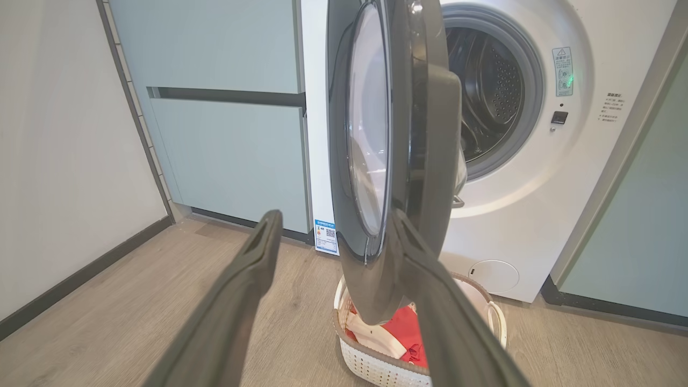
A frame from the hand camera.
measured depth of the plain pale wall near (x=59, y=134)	66 cm
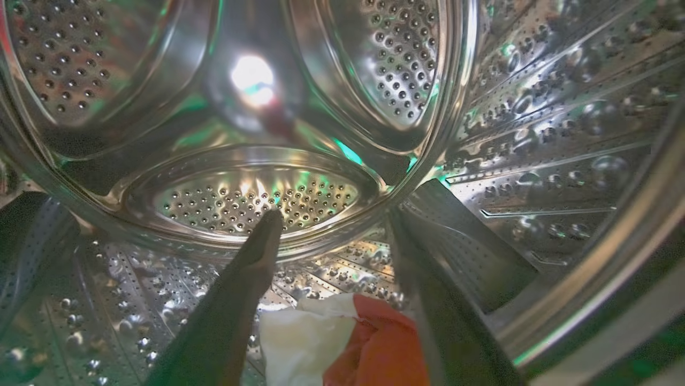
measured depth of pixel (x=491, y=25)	23 cm
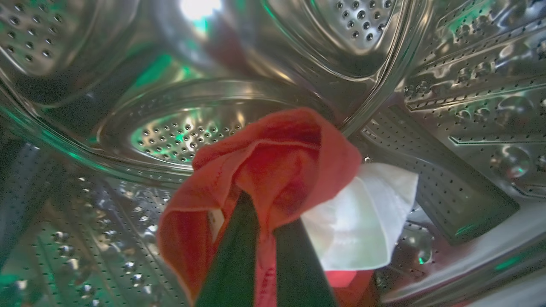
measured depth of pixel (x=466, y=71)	18 cm
